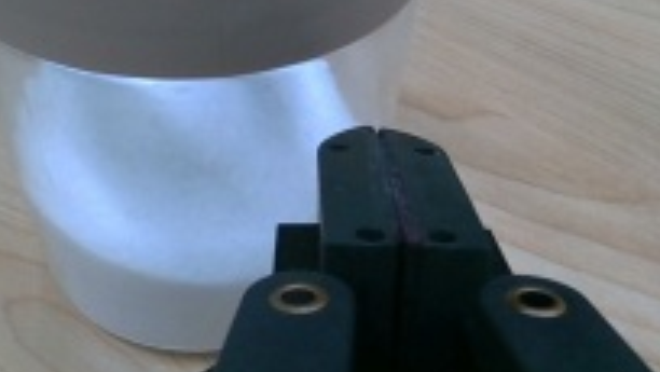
How far would I have to move to get from the point at (x=564, y=198) to the point at (x=211, y=250) in a straight line? Report lengths in inches.
Answer:
4.1
Can you estimate how far the point at (x=50, y=124) is from the point at (x=105, y=156)? Report lengths in inches.
Answer:
0.4
From the viewpoint of this shot, is the point at (x=50, y=124) under 1.7in away? Write 1 for yes and 0 for no.
Answer:
0
Tell me the distance from the viewpoint to the point at (x=1, y=66). Report lengths in inches.
Answer:
4.0
Based on this photo, what's the distance between the point at (x=1, y=66) and the point at (x=270, y=124)? Report lengths in inches.
Answer:
1.6
how far behind the point at (x=105, y=156), depth-wise, is the point at (x=564, y=198)? Report lengths in inches.
Answer:
3.2
depth of the point at (x=211, y=250)
Report lengths in inches.
Answer:
4.8
I need to know: is the point at (x=270, y=124) over 9in from the camera? Write 1 for yes and 0 for no.
Answer:
0
